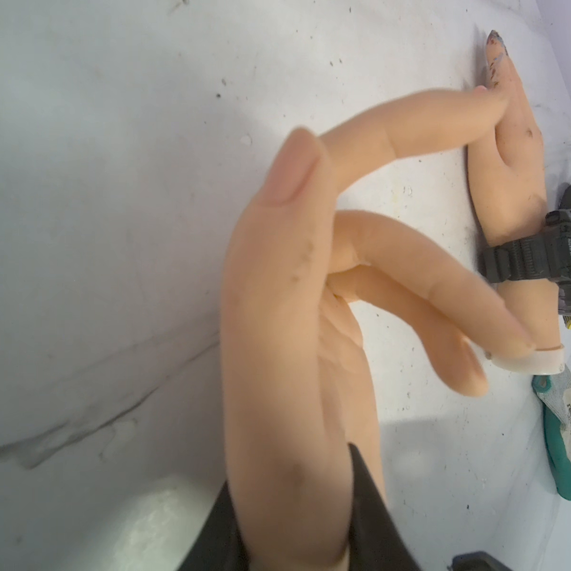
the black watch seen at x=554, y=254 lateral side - Right
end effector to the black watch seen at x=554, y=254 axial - 14 centimeters
